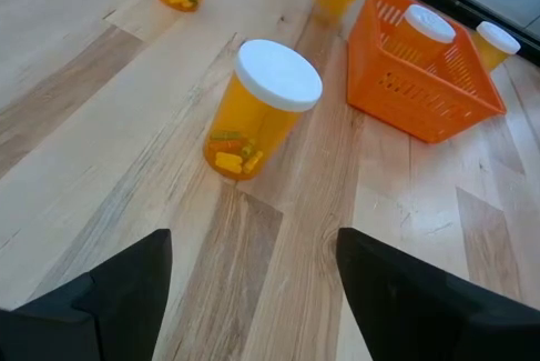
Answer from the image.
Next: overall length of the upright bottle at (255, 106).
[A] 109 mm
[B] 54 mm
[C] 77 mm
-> C
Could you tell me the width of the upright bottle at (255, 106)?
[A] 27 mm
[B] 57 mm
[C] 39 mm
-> C
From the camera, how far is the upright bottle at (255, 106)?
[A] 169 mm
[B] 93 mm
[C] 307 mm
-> A
